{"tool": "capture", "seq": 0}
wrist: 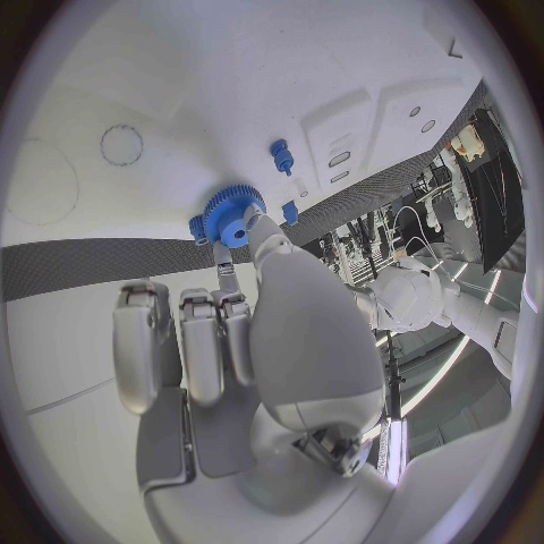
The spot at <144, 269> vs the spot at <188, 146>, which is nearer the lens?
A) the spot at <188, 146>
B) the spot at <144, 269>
A
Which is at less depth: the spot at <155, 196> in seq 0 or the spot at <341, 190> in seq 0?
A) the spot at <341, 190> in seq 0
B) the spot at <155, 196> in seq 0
B
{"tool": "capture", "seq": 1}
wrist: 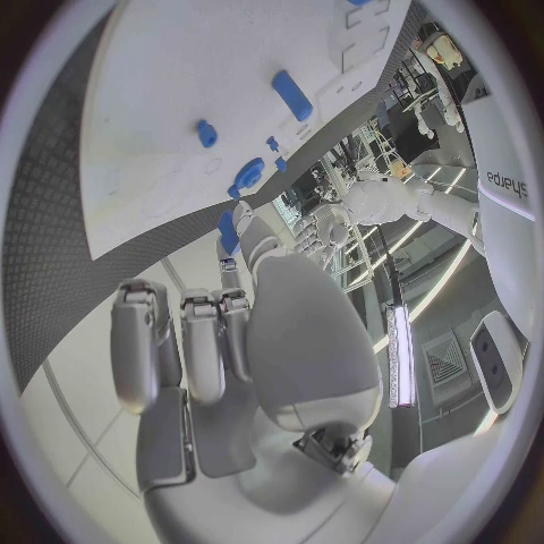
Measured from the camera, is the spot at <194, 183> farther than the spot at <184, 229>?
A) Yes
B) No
B
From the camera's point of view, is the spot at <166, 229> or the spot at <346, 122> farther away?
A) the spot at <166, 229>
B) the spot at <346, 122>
B
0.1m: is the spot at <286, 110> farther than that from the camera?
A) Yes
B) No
A
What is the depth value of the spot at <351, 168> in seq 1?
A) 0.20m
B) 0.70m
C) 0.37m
B
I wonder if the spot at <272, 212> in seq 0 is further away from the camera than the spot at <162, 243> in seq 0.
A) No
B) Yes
B
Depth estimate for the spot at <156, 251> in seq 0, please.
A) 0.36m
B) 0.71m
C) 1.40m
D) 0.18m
D
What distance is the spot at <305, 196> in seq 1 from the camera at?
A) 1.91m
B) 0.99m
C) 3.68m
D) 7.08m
A
